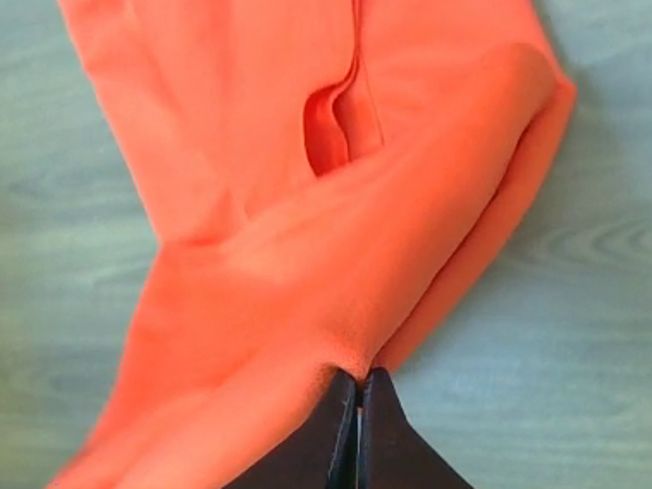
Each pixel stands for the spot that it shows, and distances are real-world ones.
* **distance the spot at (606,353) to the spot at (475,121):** 12.2 centimetres
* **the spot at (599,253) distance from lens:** 29.3 centimetres
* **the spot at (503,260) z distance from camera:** 31.6 centimetres
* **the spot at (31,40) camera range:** 45.8 centimetres
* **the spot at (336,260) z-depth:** 34.2 centimetres
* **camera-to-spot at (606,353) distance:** 29.6 centimetres
